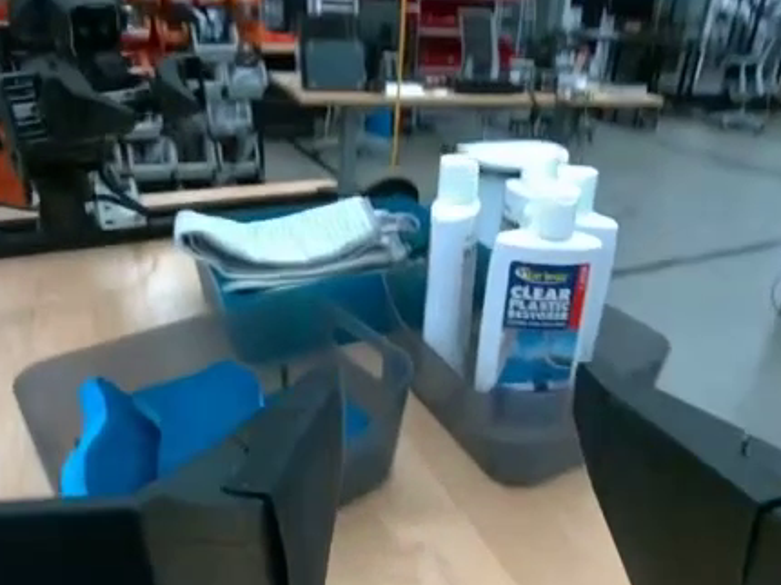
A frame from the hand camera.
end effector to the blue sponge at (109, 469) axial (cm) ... 15.2
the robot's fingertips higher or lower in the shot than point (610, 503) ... higher
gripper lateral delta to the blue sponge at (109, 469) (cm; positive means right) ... -16.8
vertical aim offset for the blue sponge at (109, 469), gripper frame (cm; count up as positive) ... -13.9
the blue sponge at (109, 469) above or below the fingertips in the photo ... below
